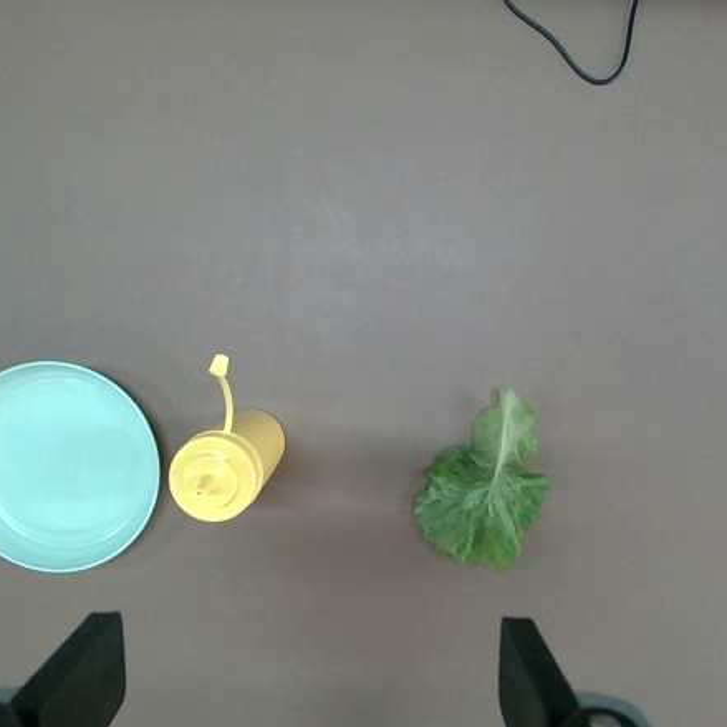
How wide does the green lettuce leaf measure in centimetres? 10.6cm
How long is the green lettuce leaf in reality in centimetres? 15.6cm
Camera distance of the yellow squeeze bottle in centimetres? 43.8cm
